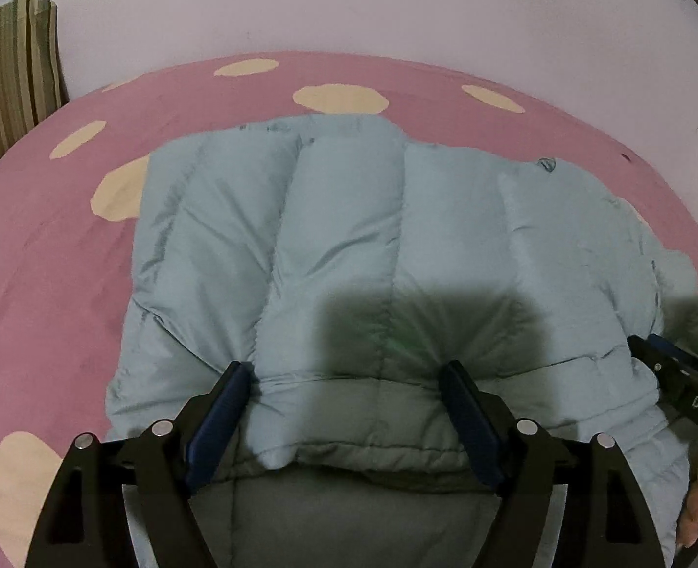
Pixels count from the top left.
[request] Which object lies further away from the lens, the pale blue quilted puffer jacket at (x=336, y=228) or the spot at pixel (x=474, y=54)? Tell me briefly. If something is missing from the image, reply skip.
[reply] The spot at pixel (x=474, y=54).
